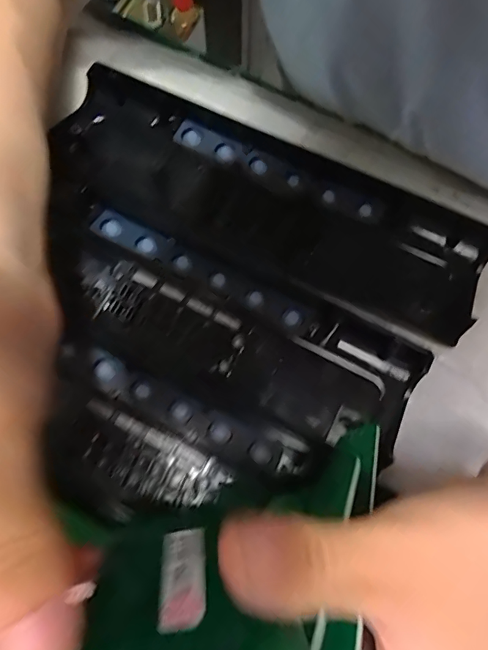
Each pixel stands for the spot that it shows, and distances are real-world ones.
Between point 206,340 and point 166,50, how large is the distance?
19.8cm

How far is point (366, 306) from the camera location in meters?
0.246

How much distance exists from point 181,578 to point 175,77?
27.7cm

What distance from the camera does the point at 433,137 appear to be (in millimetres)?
244

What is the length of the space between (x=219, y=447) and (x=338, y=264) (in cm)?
11.7

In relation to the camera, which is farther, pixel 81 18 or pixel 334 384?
pixel 81 18

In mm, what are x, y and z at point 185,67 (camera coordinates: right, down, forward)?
(-38, -166, 289)

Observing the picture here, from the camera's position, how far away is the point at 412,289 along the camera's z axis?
247 mm

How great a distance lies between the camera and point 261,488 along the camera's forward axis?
21.0 cm

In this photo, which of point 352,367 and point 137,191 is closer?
point 352,367

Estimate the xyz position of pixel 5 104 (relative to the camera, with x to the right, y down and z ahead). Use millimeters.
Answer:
(-93, -86, 176)

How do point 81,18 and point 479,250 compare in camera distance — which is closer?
point 479,250

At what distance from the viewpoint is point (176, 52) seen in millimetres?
294

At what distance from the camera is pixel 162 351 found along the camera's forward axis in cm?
23.7

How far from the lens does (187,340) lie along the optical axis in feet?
0.788

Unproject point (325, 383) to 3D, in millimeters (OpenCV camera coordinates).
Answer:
(41, 30, 234)

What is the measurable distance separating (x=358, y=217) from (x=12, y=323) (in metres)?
0.195

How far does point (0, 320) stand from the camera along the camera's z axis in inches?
4.32

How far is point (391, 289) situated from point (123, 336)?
0.145 m

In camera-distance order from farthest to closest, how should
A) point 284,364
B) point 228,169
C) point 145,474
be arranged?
point 228,169 → point 284,364 → point 145,474

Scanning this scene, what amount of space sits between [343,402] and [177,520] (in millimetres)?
102

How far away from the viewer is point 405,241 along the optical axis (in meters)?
0.249

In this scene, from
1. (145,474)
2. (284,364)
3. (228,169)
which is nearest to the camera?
(145,474)
